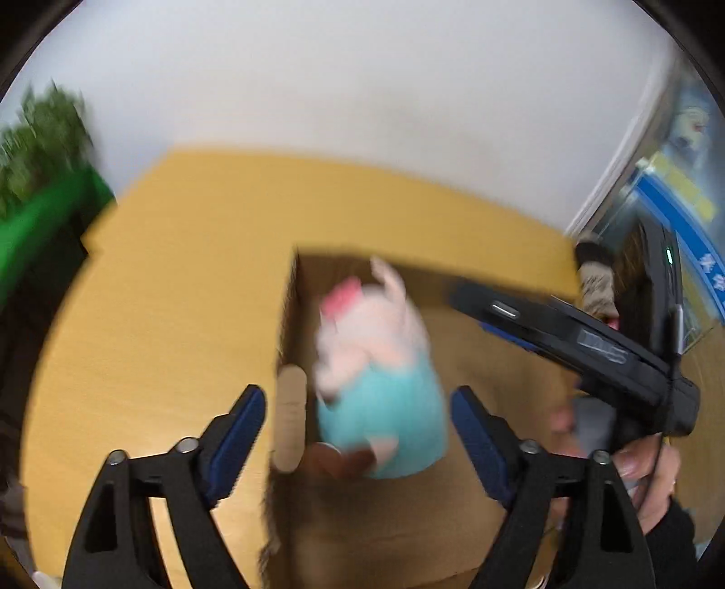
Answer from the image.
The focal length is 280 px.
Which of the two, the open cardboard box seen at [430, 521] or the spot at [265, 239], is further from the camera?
spot at [265, 239]

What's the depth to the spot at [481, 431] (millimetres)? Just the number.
83

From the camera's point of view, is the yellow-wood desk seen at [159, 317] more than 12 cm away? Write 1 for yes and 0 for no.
1

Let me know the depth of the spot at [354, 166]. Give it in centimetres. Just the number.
54

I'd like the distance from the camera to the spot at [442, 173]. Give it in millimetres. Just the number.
590

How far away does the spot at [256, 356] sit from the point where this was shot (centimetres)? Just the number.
24

